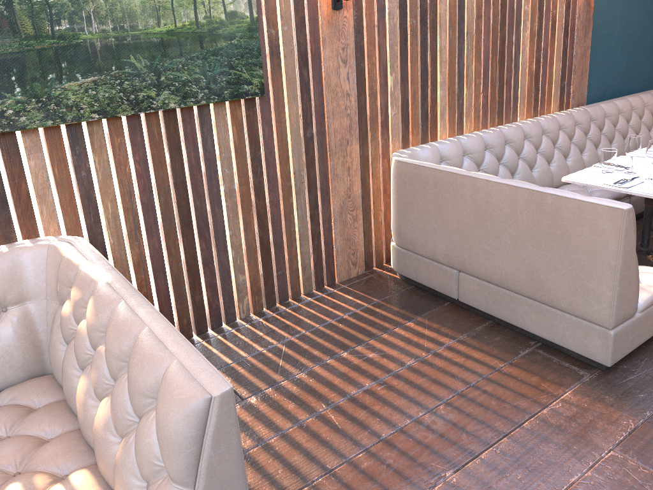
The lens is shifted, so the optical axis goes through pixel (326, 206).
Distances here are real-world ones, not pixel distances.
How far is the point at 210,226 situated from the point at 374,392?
1.33m

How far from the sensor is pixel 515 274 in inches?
120

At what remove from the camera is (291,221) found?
358 centimetres

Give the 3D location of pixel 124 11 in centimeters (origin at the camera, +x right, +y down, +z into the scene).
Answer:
(-96, -92, 266)

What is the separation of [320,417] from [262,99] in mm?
1766

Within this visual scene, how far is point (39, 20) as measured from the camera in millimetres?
2469

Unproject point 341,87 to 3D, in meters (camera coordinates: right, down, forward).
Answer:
(0.10, -0.76, 3.58)

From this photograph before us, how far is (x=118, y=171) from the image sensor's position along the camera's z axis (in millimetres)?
2876

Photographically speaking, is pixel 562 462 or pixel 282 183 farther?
pixel 282 183

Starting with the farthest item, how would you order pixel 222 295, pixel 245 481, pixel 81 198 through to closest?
pixel 222 295 > pixel 81 198 > pixel 245 481

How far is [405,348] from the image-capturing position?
3.09m

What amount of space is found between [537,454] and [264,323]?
172 centimetres

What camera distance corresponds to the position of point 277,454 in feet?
7.82

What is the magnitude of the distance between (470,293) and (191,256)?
1.65 meters

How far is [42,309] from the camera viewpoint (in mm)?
2530

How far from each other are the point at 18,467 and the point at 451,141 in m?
3.19

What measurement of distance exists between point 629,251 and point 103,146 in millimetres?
2556

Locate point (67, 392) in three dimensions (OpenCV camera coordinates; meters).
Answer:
(-1.02, 0.73, 2.23)

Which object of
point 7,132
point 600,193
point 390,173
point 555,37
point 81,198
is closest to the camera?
point 7,132

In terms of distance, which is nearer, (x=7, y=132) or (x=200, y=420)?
(x=200, y=420)

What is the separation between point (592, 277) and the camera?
106 inches

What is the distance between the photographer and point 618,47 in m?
5.52

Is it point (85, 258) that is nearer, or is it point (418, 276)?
point (85, 258)
